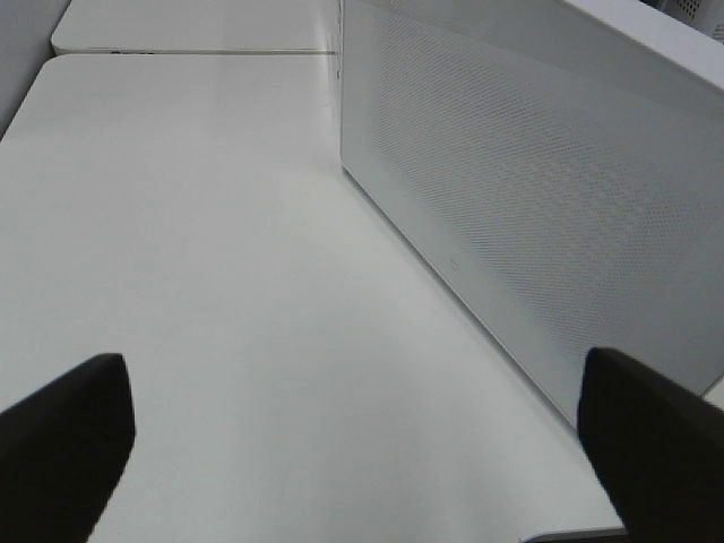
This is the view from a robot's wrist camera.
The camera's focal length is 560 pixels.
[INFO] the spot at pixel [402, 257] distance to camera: 47 cm
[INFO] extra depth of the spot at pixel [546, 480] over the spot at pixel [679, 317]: 9 cm
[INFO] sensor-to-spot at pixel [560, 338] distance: 35 cm
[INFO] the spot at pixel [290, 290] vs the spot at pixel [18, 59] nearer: The spot at pixel [290, 290]
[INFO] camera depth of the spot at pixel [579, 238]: 30 cm
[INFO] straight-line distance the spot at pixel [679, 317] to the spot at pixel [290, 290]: 27 cm
